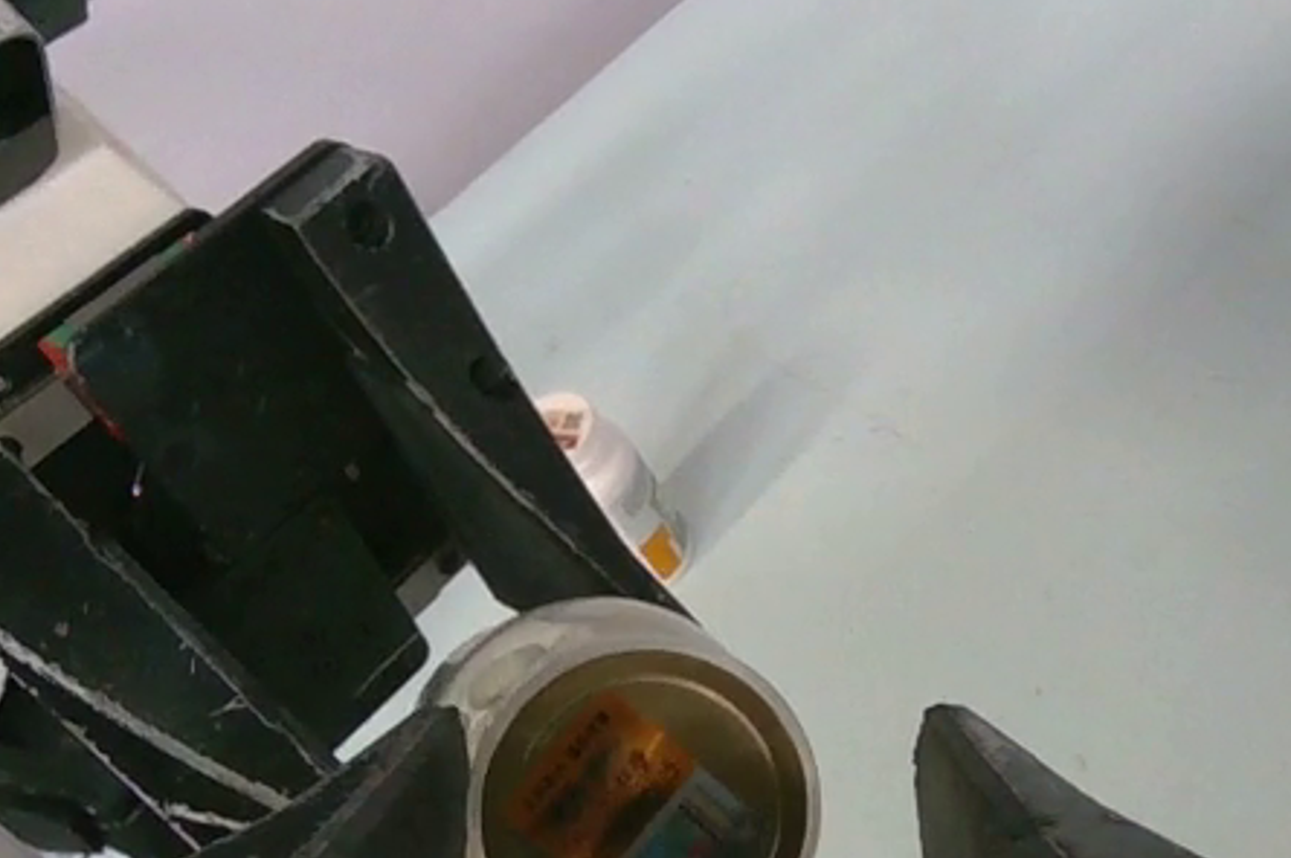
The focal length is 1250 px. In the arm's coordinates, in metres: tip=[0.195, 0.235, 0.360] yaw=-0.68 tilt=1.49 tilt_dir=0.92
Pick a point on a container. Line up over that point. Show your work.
Container: pixel (639, 804)
Going straight down, the gripper lands at: (737, 782)
Offset right in the picture ≈ -0.012 m
Offset up in the picture ≈ -0.002 m
Picture right, in the arm's axes = (cos(yaw), sin(yaw)) = (cos(-0.68), sin(-0.68)) = (0.778, -0.629)
Picture up, in the arm's axes = (-sin(yaw), cos(yaw)) = (0.629, 0.778)
Move = offset right * picture right + offset up * picture up = -0.012 * (0.778, -0.629) + (-0.002) * (0.629, 0.778) = (-0.011, 0.006) m
Goal = tip + move = (0.195, 0.235) + (-0.011, 0.006) = (0.184, 0.241) m
Distance to move = sqrt((-0.011)^2 + 0.006^2) = 0.013 m
Lined up before the move (within 0.02 m)? 0.013 < 0.02, so yes
